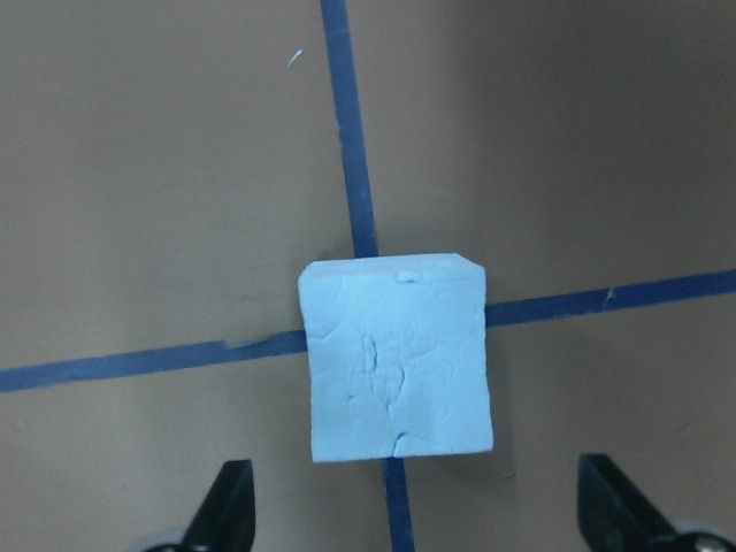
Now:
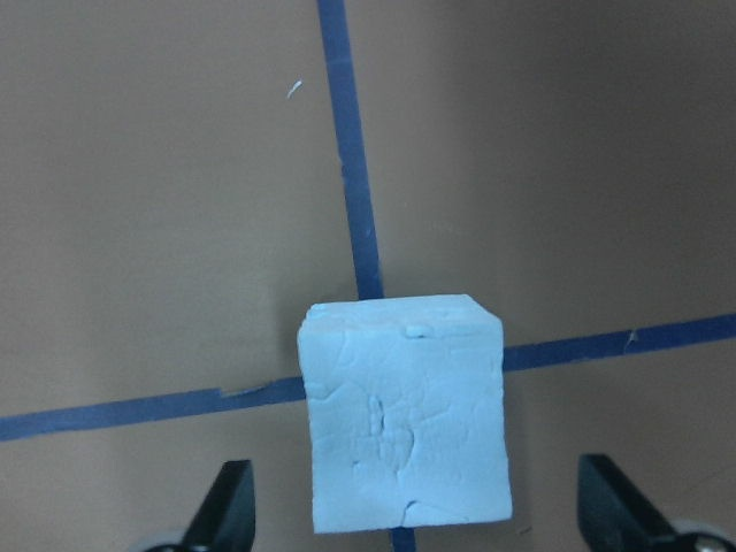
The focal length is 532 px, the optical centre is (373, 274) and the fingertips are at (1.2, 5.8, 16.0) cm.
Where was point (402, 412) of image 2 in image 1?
[393, 351]
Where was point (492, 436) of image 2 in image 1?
[475, 373]
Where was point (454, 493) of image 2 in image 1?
[441, 426]
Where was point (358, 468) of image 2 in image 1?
[353, 402]
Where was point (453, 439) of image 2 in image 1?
[440, 376]
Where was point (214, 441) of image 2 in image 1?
[219, 390]
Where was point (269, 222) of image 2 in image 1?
[271, 184]
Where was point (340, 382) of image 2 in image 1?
[337, 322]
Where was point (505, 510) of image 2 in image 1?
[487, 442]
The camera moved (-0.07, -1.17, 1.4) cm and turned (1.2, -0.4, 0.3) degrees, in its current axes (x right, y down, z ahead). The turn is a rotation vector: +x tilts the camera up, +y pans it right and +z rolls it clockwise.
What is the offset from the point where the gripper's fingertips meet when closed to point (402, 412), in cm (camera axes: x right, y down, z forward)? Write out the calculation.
In image 1: (393, 351)
Lens distortion: small
With the camera's turn undone = (393, 351) rotated by (-1.2, 0.4, -0.3) degrees = (397, 362)
Shift in y = 362 - 412 = -50 px
Pixels from centre = 362 - 274 = 88 px
Depth = (focal length × move down - pixels from centre × move ahead) / shift = (532 × (-1.17) - 88 × 1.4) / (-50) = (-622.44 - 123.2) / (-50) = -745.64 / (-50) = 14.9 cm
Right of the camera = (x - centre x) × depth / focal length = (402 - 373) × 14.9 / 532 = 0.8 cm
Down from the camera = (y - centre y) × depth / focal length = (412 - 274) × 14.9 / 532 = 3.9 cm
From the fingertips = (right, down, depth) - fingertips = (0.8, 3.9, 14.9) - (1.2, 5.8, 16.0) = (-0.4, -1.9, -1.1) cm
Would the fingertips close on that exact spot? no
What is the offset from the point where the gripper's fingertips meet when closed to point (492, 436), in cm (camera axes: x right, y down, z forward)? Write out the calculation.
In image 1: (475, 373)
Lens distortion: small
With the camera's turn undone = (475, 373) rotated by (-1.2, 0.4, -0.3) degrees = (480, 384)
Shift in y = 384 - 436 = -52 px
Pixels from centre = 384 - 274 = 110 px
Depth = (focal length × move down - pixels from centre × move ahead) / shift = (532 × (-1.17) - 110 × 1.4) / (-52) = (-622.44 - 154) / (-52) = -776.44 / (-52) = 14.9 cm
Right of the camera = (x - centre x) × depth / focal length = (492 - 373) × 14.9 / 532 = 3.3 cm
Down from the camera = (y - centre y) × depth / focal length = (436 - 274) × 14.9 / 532 = 4.5 cm
From the fingertips = (right, down, depth) - fingertips = (3.3, 4.5, 14.9) - (1.2, 5.8, 16.0) = (2.1, -1.3, -1.1) cm
Would the fingertips close on that exact spot? maybe
